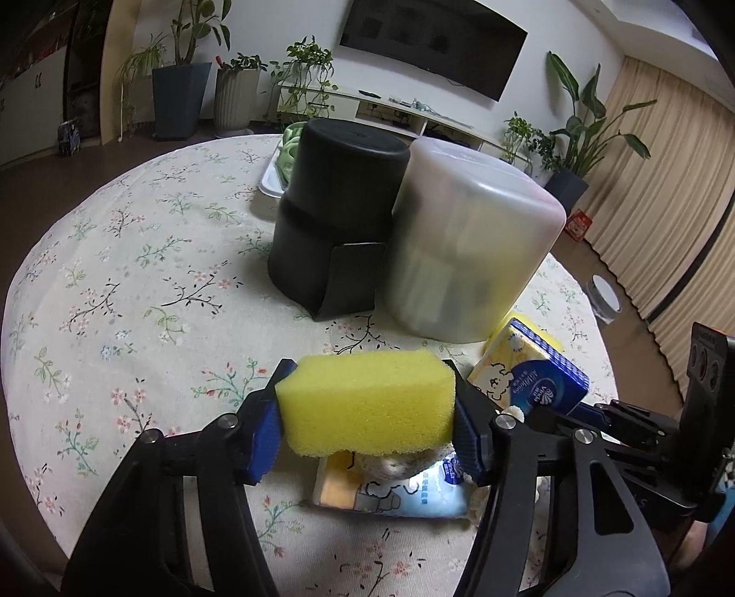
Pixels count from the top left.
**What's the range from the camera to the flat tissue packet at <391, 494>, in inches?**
4in.

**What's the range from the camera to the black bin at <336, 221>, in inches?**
6in.

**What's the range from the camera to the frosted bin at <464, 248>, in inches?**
6in.

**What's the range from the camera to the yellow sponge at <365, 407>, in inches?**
3in.

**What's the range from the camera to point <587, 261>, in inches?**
76in.

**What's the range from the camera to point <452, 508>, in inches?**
4in.

